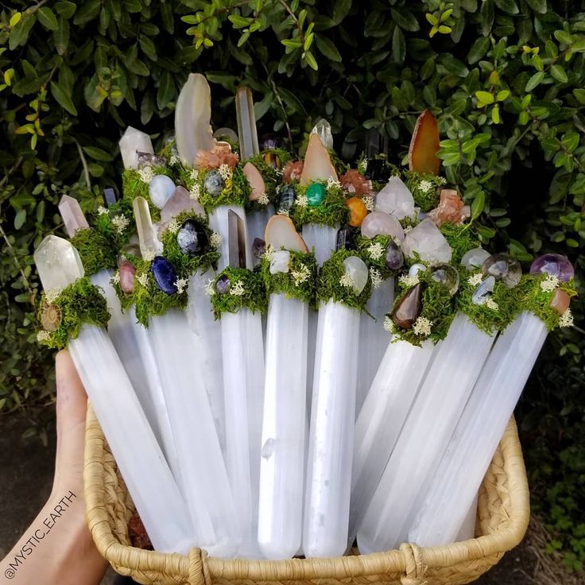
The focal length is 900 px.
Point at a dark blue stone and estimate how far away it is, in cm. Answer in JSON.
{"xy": [164, 275], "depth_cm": 57.7}
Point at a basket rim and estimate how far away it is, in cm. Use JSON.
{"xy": [306, 564], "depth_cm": 51.1}
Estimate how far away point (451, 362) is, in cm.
58.4
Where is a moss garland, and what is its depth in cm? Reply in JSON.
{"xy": [71, 312], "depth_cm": 58.6}
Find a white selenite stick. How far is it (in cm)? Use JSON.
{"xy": [120, 414], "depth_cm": 58.9}
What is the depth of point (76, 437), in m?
0.660
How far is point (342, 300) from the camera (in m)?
0.569
